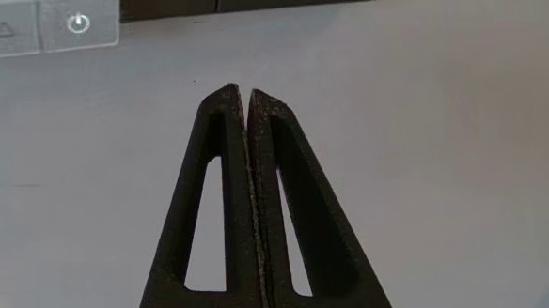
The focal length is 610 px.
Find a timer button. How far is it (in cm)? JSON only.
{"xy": [78, 22], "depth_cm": 16.3}
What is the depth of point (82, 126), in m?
0.205
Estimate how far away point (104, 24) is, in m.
0.166
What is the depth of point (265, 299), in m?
0.084
